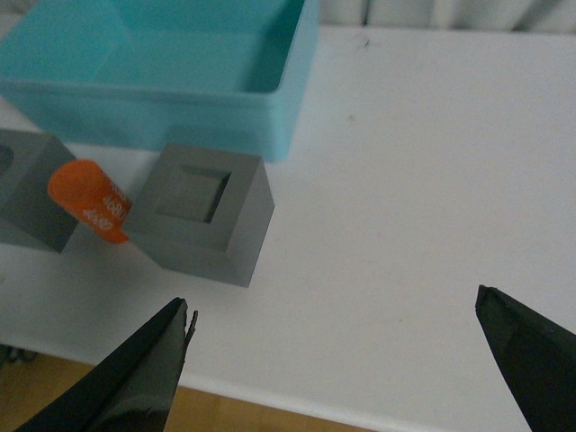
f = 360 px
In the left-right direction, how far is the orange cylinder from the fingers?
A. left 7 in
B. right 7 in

A

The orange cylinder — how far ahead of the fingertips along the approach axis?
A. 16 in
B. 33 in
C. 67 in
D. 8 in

D

